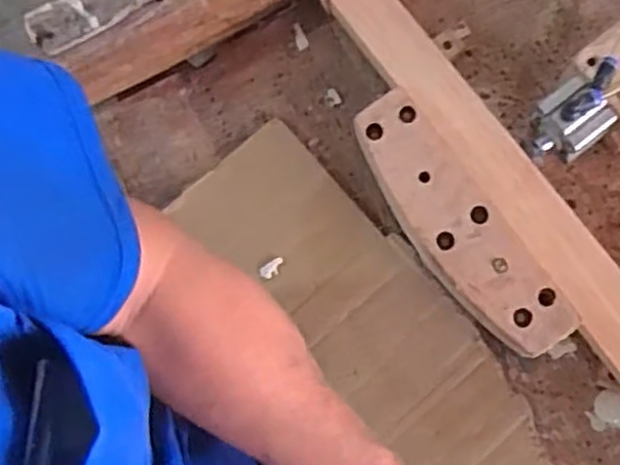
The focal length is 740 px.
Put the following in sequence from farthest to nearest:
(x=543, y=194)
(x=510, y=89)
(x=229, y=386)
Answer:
(x=510, y=89), (x=543, y=194), (x=229, y=386)

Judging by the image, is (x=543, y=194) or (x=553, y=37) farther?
(x=553, y=37)

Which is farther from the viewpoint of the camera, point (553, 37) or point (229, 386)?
point (553, 37)

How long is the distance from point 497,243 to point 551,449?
187 mm

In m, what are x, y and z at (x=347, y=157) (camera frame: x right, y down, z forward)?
(0.035, -0.069, 0.680)

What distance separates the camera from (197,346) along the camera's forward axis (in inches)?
15.48

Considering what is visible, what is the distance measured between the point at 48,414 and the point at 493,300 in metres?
0.384

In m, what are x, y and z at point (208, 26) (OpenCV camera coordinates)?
(-0.089, -0.184, 0.673)

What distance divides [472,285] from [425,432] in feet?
0.459

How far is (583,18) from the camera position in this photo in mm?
665

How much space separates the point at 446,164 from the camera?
60.3 cm

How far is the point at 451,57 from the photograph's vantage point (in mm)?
657

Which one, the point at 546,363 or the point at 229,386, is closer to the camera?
the point at 229,386

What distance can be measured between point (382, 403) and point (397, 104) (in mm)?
257

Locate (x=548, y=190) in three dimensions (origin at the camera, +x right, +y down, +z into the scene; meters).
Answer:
(0.200, -0.035, 0.599)

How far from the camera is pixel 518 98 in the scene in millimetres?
662

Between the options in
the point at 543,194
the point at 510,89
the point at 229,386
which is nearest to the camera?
the point at 229,386

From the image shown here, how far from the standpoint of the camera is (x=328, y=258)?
2.174ft

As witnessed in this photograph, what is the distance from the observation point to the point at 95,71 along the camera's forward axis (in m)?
0.660

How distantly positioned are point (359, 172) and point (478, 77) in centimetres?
14.2

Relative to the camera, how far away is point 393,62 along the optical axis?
2.107ft

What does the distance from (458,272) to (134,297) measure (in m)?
0.286

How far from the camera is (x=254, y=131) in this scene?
2.266ft
